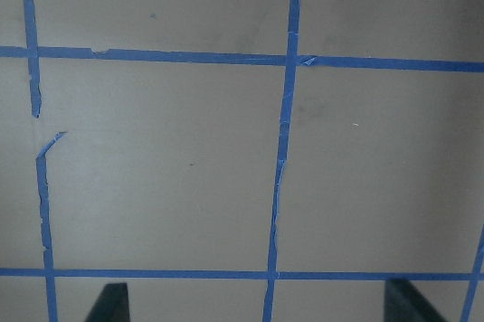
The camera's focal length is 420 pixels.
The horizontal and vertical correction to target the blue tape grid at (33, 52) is 19 centimetres to the left and 11 centimetres up.
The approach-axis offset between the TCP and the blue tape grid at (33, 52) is 24 centimetres.
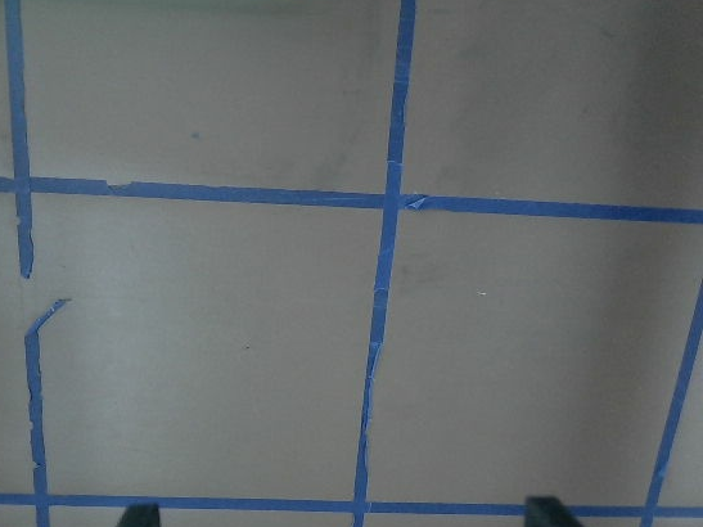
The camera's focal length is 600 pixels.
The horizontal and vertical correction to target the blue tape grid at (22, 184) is 19 centimetres to the left and 11 centimetres up.
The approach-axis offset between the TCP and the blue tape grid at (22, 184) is 24 centimetres.
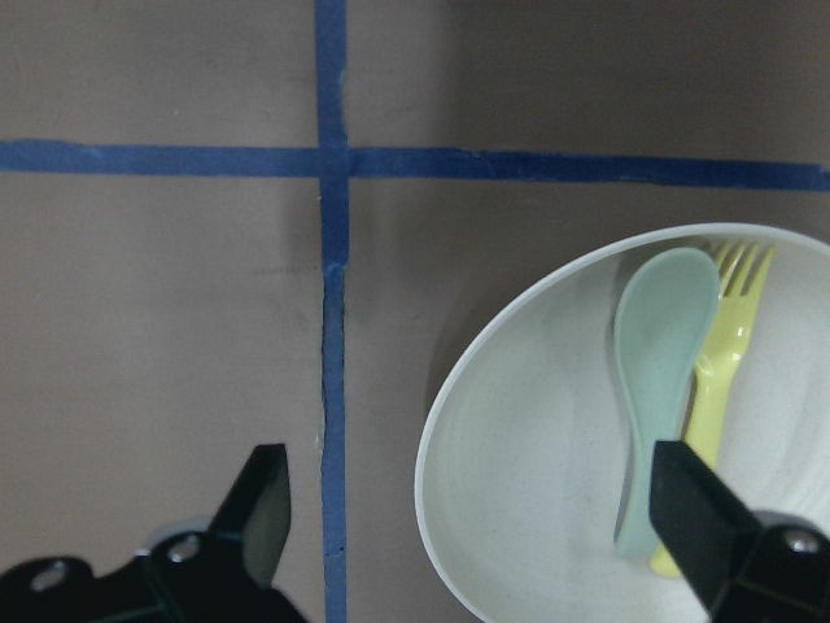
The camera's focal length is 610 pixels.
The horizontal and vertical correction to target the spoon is 7 centimetres to the right and 3 centimetres up.
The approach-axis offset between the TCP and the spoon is 6 centimetres.
